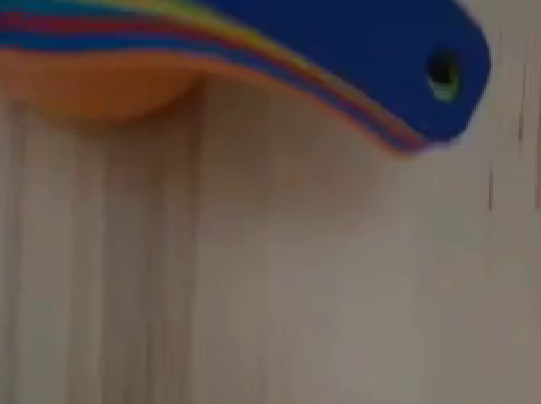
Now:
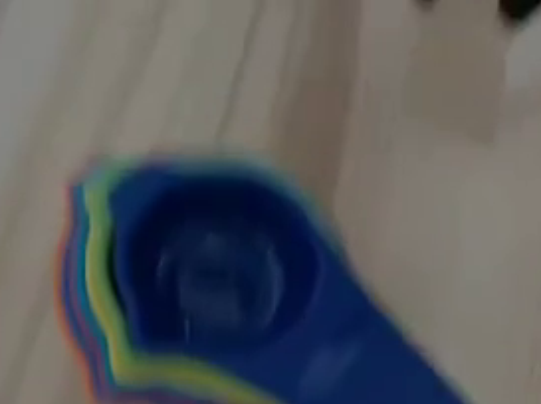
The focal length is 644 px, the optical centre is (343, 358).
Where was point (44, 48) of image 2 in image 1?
out of view
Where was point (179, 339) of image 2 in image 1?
out of view
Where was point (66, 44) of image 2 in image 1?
out of view
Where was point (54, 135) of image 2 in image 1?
out of view
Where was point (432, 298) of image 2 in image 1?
out of view
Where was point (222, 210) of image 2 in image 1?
out of view
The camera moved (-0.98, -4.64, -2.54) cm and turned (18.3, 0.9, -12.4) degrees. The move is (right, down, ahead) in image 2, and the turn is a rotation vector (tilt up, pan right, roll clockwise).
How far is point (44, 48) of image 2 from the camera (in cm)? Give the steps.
In image 1: out of view, so can't triangulate
Depth by eye ≈ 24.9 cm
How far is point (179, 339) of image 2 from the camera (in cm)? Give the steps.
In image 1: out of view, so can't triangulate
Depth by eye ≈ 16.1 cm
